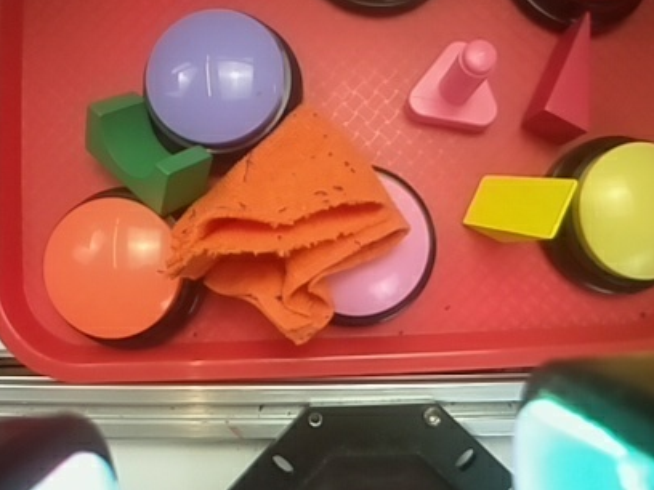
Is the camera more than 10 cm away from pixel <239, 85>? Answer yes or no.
yes
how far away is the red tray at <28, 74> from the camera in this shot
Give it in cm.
Estimated at 31 cm.
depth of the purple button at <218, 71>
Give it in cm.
26 cm.
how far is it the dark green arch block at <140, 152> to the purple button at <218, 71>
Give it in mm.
About 60 mm apart.
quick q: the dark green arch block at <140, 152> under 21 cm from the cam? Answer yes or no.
no
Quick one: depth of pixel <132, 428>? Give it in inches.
Estimated at 11 in.
